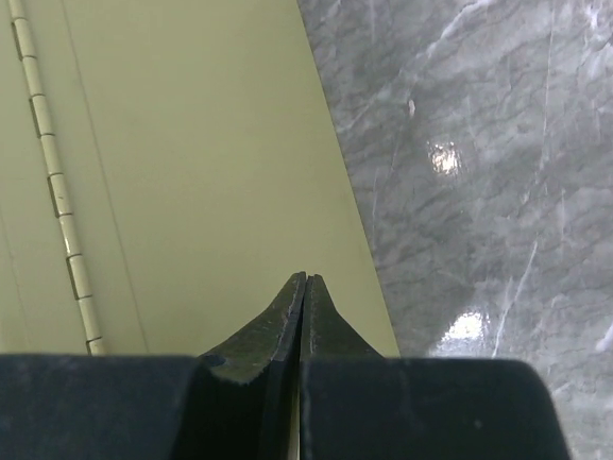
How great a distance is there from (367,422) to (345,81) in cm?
25.4

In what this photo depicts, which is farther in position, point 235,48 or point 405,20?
point 405,20

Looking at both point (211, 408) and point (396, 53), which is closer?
point (211, 408)

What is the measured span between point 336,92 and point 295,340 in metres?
0.21

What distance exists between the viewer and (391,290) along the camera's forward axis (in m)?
0.26

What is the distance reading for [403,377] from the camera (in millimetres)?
33

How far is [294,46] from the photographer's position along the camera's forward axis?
0.25 m

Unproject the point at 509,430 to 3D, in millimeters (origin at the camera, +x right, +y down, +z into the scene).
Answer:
(15, 15, 30)

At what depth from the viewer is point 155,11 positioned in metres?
0.17

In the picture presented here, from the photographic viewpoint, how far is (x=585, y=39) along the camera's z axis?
0.18 metres

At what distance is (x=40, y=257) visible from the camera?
0.12 metres

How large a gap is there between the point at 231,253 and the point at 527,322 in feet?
0.51

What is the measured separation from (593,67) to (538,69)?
0.02 m

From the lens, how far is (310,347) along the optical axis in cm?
8.2

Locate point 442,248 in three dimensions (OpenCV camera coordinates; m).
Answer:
(0.077, 0.010, 0.233)

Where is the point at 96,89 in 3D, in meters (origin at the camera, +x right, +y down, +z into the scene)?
(-0.069, -0.046, 0.139)

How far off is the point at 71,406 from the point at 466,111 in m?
0.23

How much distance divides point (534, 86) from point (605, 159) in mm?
48

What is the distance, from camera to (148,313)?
5.34 inches

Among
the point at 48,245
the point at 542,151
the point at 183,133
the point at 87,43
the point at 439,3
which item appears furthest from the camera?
the point at 439,3

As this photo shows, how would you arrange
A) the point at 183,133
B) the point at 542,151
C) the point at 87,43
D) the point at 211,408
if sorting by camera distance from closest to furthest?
1. the point at 211,408
2. the point at 87,43
3. the point at 183,133
4. the point at 542,151

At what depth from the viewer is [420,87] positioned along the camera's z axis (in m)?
0.23
